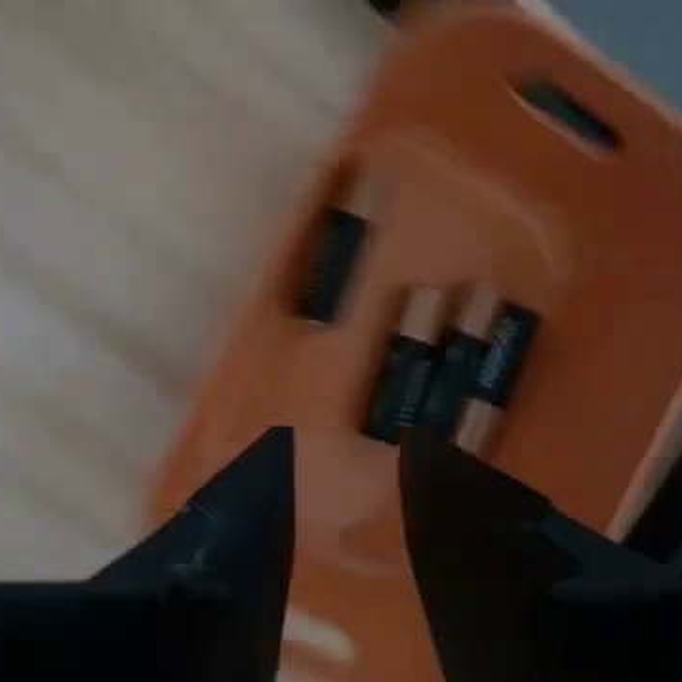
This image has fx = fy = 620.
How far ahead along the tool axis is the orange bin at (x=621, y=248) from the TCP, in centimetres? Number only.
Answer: 8.1
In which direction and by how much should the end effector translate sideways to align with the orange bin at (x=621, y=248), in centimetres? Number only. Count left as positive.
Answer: -8.7
